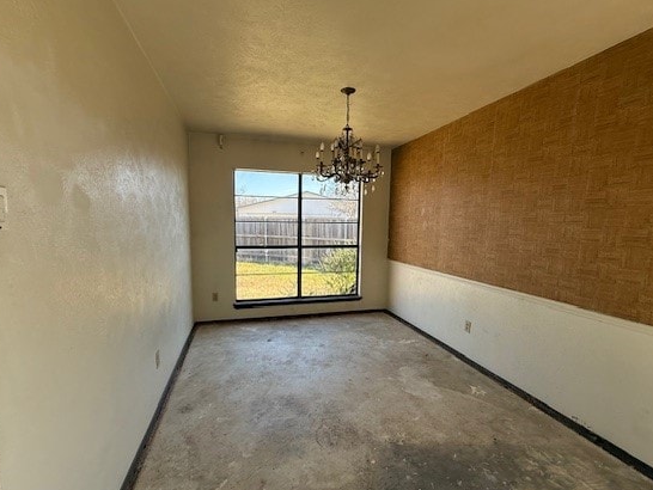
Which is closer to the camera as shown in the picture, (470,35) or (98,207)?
(98,207)

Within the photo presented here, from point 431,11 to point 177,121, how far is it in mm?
2669

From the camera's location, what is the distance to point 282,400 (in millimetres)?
2562

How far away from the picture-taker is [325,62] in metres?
2.38

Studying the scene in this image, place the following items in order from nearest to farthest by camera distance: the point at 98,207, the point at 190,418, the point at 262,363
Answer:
the point at 98,207, the point at 190,418, the point at 262,363

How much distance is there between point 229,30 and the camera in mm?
2020

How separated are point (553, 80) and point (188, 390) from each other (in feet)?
12.3

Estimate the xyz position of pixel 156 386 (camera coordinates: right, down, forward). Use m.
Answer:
(-1.23, 1.03, 2.33)

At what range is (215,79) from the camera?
2.67m

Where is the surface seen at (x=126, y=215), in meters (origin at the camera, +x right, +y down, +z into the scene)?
(-1.10, -0.16, 1.82)

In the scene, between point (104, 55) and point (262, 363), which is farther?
point (262, 363)

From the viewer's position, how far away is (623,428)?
78.8 inches

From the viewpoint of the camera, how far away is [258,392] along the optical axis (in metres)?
2.68

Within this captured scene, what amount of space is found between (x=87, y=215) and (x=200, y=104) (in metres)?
2.23

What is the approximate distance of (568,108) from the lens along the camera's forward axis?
2396 millimetres

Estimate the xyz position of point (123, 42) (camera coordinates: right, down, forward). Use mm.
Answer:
(-1132, -1125, 1889)

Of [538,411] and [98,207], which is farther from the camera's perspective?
[538,411]

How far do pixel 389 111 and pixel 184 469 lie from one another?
3.34 meters

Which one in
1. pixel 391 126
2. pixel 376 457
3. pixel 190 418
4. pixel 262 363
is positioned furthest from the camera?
pixel 391 126

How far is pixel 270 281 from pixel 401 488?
11.3 ft

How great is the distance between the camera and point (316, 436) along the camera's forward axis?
6.99 feet

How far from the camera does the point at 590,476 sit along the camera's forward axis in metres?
1.82

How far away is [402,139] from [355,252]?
1777 mm
